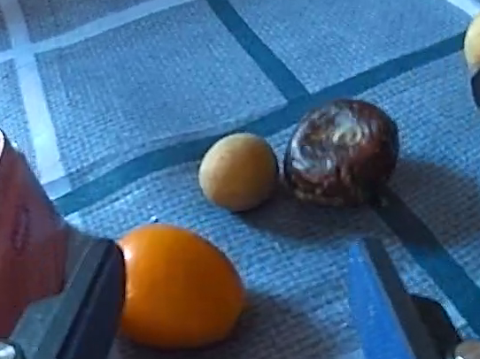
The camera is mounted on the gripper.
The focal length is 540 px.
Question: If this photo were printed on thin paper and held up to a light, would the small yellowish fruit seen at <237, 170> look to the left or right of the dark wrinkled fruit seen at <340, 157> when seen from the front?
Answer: Left

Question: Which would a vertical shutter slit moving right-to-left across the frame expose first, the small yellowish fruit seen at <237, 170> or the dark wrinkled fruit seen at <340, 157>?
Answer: The dark wrinkled fruit

